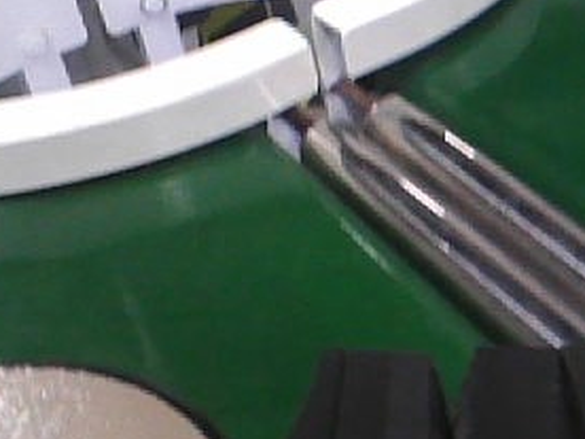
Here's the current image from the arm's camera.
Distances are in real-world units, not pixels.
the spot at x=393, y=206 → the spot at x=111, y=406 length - 19.1 cm
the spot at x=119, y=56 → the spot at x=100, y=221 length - 58.9 cm
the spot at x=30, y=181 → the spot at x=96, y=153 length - 3.6 cm
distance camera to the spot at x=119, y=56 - 111.0 cm
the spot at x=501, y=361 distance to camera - 11.3 cm
